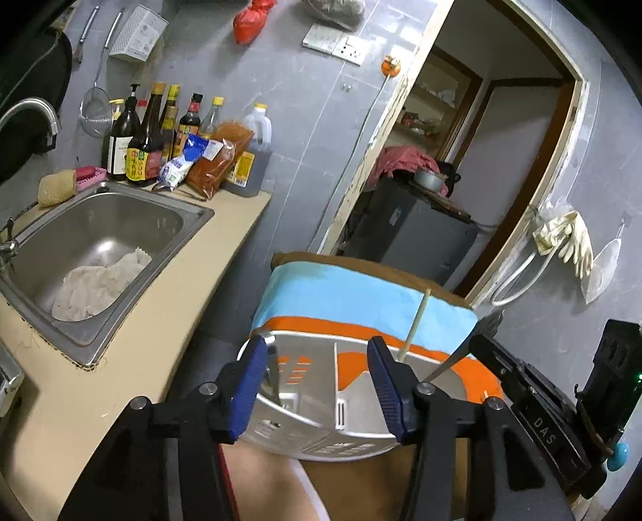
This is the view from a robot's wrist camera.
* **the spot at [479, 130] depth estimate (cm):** 131.3
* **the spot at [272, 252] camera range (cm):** 82.7
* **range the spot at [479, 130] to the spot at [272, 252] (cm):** 178.9
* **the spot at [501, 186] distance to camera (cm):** 106.6
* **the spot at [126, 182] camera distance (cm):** 45.9
